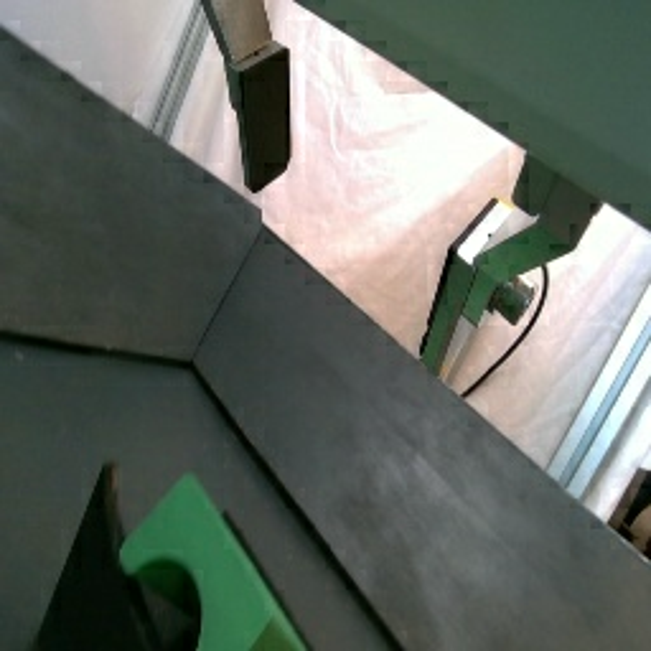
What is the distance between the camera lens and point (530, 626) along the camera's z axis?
324 mm

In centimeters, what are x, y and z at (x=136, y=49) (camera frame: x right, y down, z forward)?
(-41.5, -47.6, 89.9)

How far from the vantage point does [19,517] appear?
222 millimetres

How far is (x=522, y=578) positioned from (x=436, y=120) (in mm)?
479

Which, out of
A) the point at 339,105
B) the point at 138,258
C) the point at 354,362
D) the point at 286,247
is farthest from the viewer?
the point at 339,105

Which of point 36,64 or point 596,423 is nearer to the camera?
point 36,64

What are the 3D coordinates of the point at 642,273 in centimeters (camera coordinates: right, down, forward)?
(37.2, -4.7, 45.2)

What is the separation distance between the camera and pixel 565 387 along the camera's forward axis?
1.574ft

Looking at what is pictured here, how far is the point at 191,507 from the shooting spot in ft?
0.53

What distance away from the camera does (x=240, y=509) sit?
0.34 metres

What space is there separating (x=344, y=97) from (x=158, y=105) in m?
0.49

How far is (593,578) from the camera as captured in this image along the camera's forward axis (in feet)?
1.13

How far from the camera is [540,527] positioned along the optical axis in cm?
36.8

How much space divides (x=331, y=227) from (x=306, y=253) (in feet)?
0.17

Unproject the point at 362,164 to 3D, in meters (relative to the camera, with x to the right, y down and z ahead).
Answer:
(0.072, -0.201, 0.650)

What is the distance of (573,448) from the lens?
43.9 cm

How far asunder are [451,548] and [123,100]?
96.3 centimetres

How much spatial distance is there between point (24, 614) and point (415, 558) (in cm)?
28.5

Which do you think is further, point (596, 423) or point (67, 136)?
point (596, 423)

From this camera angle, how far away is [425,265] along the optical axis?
0.57 meters

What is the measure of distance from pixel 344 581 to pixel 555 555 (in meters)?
0.19

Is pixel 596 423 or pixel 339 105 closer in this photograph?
pixel 596 423

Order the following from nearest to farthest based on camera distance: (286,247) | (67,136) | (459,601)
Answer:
(459,601), (67,136), (286,247)
